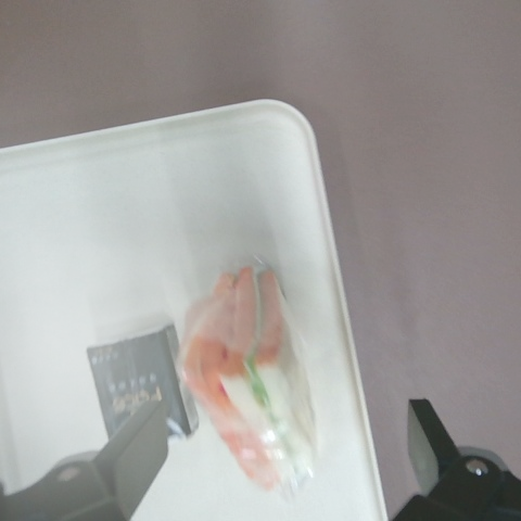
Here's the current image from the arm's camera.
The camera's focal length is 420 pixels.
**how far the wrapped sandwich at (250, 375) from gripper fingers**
The Euclidean distance from the gripper fingertips to the wrapped sandwich at (250, 375) is 43 millimeters.

